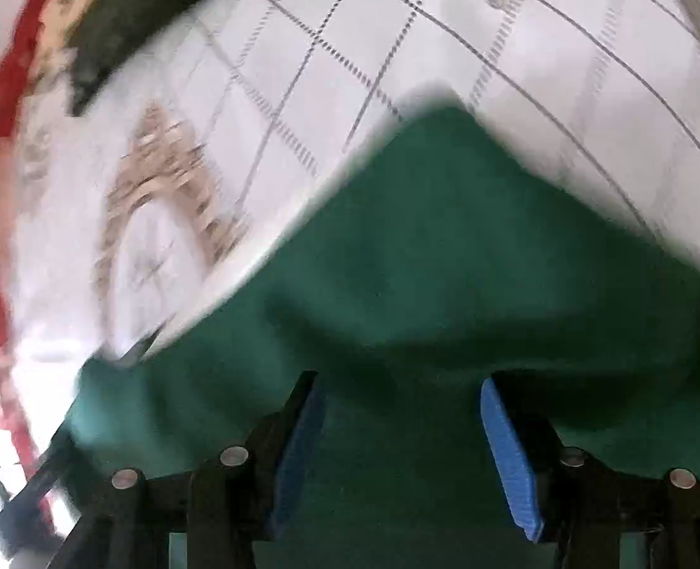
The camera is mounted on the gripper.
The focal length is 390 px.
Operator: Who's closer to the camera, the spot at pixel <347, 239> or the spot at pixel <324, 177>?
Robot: The spot at pixel <347, 239> is closer to the camera.
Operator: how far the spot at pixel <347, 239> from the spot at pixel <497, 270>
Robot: approx 6.3 centimetres
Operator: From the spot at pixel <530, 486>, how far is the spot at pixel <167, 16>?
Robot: The distance is about 55.0 centimetres.
